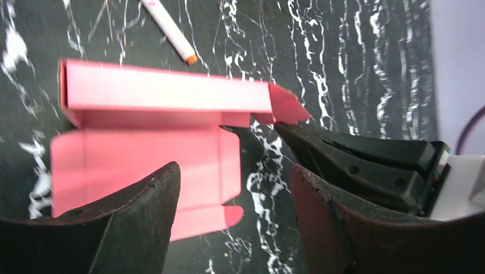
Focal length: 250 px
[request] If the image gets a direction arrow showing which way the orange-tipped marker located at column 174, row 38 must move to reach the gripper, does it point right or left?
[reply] right
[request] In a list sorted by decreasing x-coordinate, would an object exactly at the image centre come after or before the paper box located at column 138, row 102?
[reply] before
